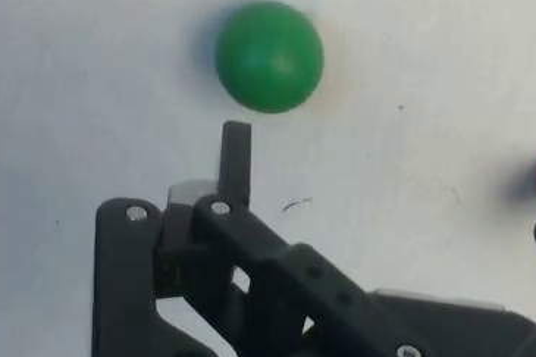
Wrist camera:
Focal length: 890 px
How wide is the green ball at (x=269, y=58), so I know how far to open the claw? roughly 0.041 m
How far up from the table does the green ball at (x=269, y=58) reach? roughly 0.046 m
